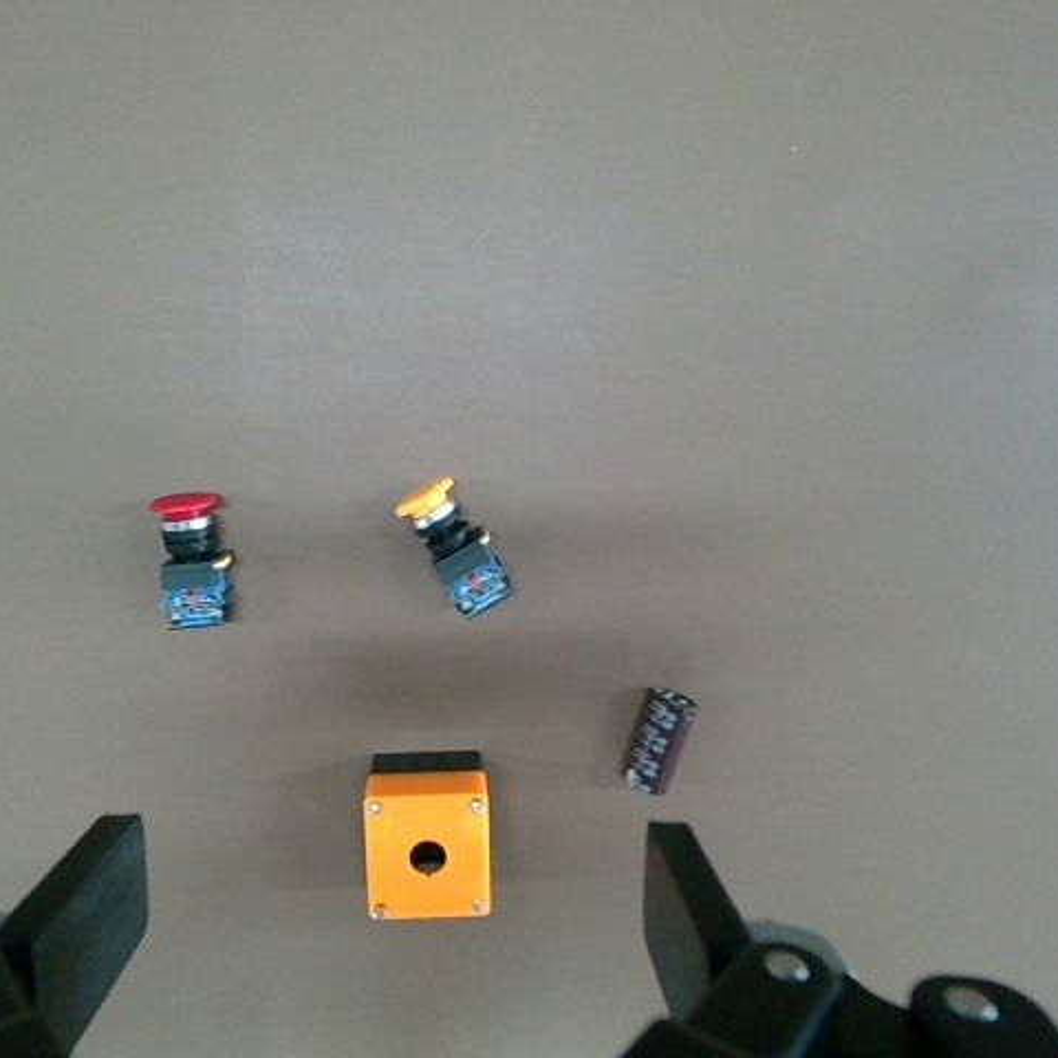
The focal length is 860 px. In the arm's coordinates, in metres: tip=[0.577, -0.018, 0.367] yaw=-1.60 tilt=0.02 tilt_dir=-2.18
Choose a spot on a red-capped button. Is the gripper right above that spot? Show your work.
Red-capped button: pixel (181, 505)
Spot straight below the gripper: (426, 554)
Offset right in the picture ≈ -0.142 m
Offset up in the picture ≈ 0.034 m
Picture right, in the arm's axes = (cos(yaw), sin(yaw)) = (cos(-1.60), sin(-1.60)) = (-0.029, -1.000)
Picture up, in the arm's axes = (-sin(yaw), cos(yaw)) = (1.000, -0.029)
Move = offset right × picture right + offset up × picture up = -0.142 × (-0.029, -1.000) + 0.034 × (1.000, -0.029) = (0.038, 0.141) m
Goal = tip + move = (0.577, -0.018) + (0.038, 0.141) = (0.615, 0.123) m
Length of the move = √(0.038² + 0.141²) = 0.146 m
Lined up (within 0.02 m)? 0.146 ≥ 0.02, so no
